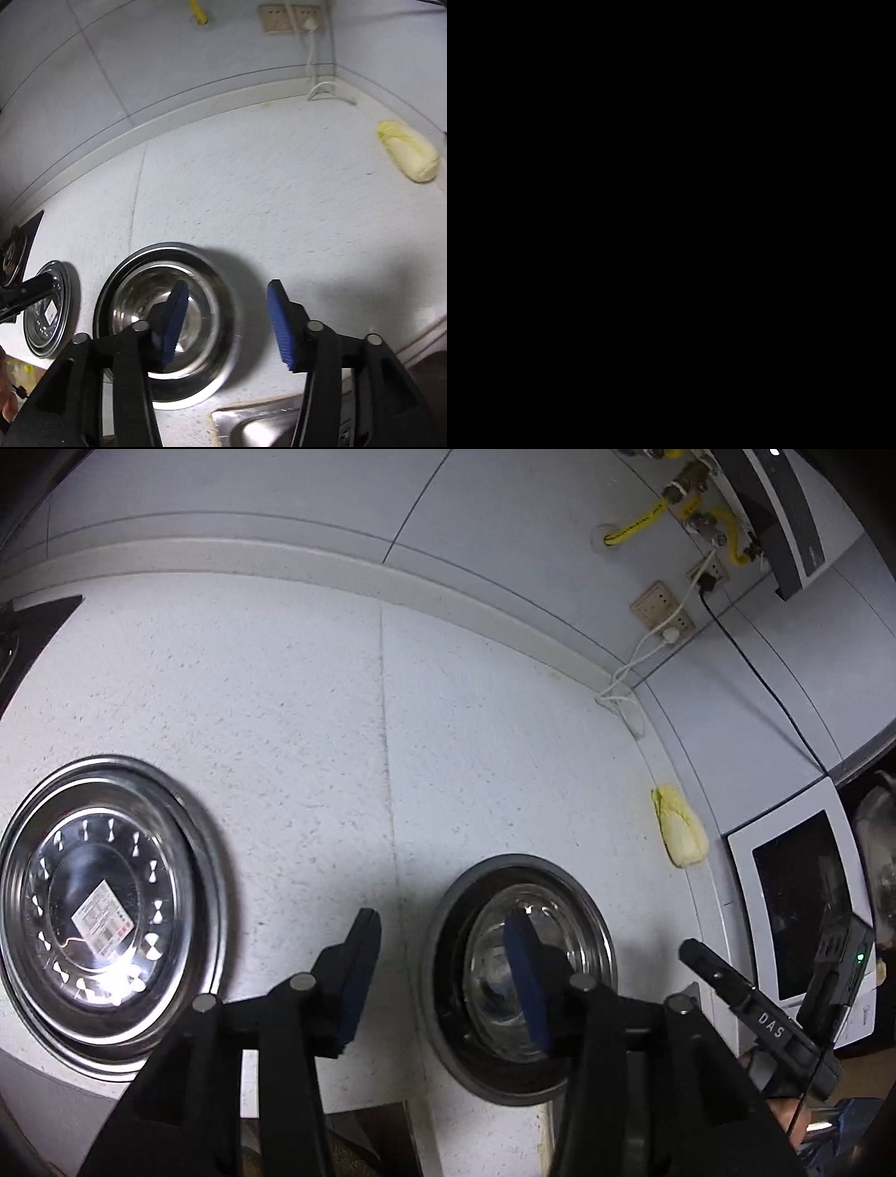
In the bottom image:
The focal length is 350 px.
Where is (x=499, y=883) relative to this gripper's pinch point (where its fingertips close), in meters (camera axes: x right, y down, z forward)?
(0.042, 0.008, 0.120)

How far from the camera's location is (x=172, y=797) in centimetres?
19.3

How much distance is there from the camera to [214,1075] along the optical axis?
0.046 meters

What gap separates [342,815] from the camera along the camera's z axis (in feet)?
0.866

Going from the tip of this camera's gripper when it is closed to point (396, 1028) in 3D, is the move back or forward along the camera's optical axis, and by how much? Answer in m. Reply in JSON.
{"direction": "forward", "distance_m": 0.084}

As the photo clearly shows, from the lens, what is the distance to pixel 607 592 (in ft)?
1.371

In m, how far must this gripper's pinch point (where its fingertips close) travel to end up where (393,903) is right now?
0.133

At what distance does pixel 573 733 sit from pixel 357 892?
0.411m

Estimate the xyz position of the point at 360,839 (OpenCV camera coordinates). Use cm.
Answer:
(-6.5, 1.1, 26.4)

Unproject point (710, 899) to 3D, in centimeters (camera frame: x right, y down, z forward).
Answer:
(49.2, 13.6, 48.7)

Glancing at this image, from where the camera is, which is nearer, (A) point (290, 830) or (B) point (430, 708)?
(A) point (290, 830)

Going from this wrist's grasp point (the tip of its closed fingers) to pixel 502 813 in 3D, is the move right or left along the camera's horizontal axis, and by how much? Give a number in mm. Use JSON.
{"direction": "right", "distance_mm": 60}

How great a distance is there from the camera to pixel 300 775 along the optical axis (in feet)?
0.854

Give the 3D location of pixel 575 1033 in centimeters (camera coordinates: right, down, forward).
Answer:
(3.1, 4.9, 6.6)

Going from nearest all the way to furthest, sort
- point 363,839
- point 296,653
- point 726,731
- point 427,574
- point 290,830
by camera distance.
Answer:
point 290,830 → point 363,839 → point 296,653 → point 427,574 → point 726,731

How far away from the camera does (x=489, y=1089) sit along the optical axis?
0.176 meters

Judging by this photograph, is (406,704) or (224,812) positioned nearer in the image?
(224,812)

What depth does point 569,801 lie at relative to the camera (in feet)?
1.363

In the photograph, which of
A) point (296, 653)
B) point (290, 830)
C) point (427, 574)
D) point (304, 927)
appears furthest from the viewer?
point (427, 574)

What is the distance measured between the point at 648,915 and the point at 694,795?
0.954ft

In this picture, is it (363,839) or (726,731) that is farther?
(726,731)

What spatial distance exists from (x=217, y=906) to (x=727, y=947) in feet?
2.405

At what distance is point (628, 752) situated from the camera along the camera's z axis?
583 mm

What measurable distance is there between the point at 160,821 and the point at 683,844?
66.6 centimetres

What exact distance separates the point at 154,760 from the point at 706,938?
812 mm

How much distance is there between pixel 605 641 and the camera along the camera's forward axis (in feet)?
1.713

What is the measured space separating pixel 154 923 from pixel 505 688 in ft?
1.548
